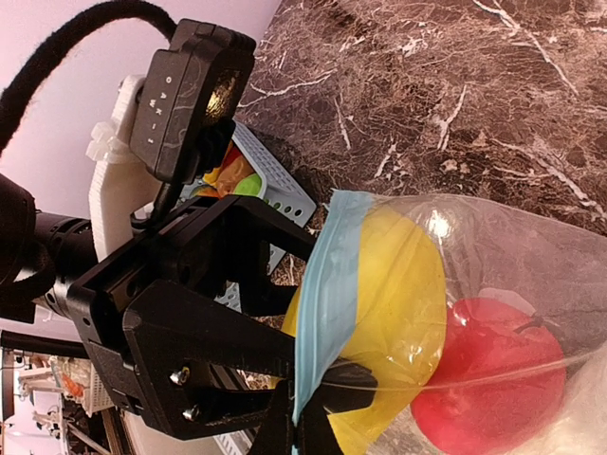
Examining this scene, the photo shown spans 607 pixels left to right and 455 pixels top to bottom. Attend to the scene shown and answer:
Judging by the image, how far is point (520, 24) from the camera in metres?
0.214

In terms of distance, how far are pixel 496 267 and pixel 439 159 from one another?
0.360 ft

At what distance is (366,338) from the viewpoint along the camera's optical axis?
0.113 metres

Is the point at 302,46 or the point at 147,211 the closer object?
the point at 147,211

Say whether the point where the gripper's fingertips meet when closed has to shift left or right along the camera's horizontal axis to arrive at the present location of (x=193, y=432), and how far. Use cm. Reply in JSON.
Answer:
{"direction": "left", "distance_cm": 3.8}

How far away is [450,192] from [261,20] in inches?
24.32

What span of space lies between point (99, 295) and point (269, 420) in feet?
0.210

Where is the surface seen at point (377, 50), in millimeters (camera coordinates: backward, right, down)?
(-348, 102, -217)

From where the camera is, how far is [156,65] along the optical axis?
8.2 cm

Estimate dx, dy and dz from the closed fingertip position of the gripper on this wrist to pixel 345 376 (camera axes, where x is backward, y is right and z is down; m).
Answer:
(-0.004, 0.016, -0.003)

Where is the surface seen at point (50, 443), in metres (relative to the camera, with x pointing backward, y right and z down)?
(-2.350, -2.724, 2.400)

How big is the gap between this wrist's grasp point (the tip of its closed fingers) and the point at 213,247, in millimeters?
75

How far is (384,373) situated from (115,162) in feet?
0.411

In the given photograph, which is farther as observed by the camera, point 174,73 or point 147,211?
point 147,211

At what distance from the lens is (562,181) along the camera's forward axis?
18.0 centimetres

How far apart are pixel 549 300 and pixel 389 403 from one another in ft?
0.482

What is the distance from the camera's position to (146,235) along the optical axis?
0.392 feet

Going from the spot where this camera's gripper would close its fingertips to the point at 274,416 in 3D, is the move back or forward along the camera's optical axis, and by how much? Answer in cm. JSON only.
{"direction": "back", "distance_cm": 2.2}

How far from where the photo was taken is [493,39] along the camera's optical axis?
0.235m

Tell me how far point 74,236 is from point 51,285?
2.6 cm

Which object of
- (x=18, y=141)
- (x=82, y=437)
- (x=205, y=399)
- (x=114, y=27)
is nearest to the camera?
(x=205, y=399)

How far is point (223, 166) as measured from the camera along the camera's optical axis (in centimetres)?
42.2

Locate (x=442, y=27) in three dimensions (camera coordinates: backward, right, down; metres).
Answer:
(-0.282, 0.161, -0.219)

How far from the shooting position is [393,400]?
4.53 inches

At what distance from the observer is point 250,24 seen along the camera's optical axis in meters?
0.624

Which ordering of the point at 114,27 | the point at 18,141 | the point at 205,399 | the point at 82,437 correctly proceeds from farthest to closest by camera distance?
the point at 82,437 > the point at 114,27 > the point at 18,141 > the point at 205,399

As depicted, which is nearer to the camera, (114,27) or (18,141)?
(18,141)
